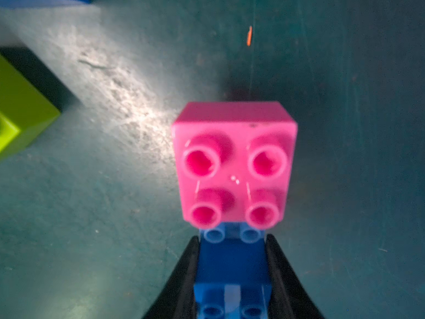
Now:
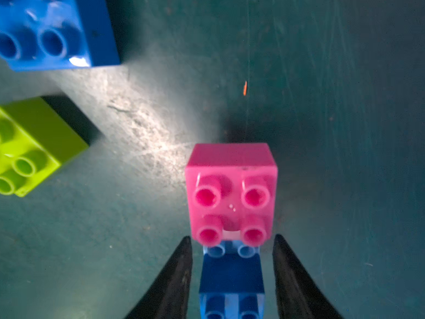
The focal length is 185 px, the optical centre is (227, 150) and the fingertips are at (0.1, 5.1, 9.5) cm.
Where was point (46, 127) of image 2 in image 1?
[0, 83]
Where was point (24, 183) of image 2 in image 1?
out of view
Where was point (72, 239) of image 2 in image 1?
[53, 223]
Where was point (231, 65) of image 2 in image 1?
[232, 4]
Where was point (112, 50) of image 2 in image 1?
out of view
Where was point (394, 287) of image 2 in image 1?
[408, 273]
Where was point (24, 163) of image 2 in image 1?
out of view
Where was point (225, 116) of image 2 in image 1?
[224, 73]
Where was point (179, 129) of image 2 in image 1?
[168, 91]
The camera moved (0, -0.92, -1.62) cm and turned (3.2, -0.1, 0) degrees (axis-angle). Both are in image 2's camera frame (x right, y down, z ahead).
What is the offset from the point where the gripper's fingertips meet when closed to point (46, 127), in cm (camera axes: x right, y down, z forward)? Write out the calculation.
Match in image 1: (0, 83)
Lens distortion: small
With the camera's turn undone = (0, 83) rotated by (-3.2, 0.1, 0) degrees = (5, 95)
Shift in x = 5 - 46 = -41 px
Pixels from centre = 5 - 227 = -222 px
Depth = (focal length * move right - pixels from centre * move ahead) / shift = (185 * 0 - (-222) * (-1.62)) / (-41) = (0 - 359.64) / (-41) = -359.64 / (-41) = 8.8 cm
Right of the camera = (x - centre x) * depth / focal length = (46 - 227) * 8.8 / 185 = -8.6 cm
Down from the camera = (y - centre y) * depth / focal length = (127 - 150) * 8.8 / 185 = -1.1 cm
From the fingertips = (right, down, depth) - fingertips = (-8.6, -1.1, 8.8) - (0.1, 5.1, 9.5) = (-8.7, -6.2, -0.7) cm
Between the fingers? no
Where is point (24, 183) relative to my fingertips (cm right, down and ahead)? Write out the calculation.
Match in image 1: out of view, so can't triangulate
Estimated depth ~ 8.6 cm
Right of the camera = (x - centre x) * depth / focal length = (24 - 227) * 8.6 / 185 = -9.4 cm
Down from the camera = (y - centre y) * depth / focal length = (183 - 150) * 8.6 / 185 = 1.5 cm
From the fingertips = (right, down, depth) - fingertips = (-9.4, 1.5, 8.6) - (0.1, 5.1, 9.5) = (-9.5, -3.6, -0.9) cm
Between the fingers? no
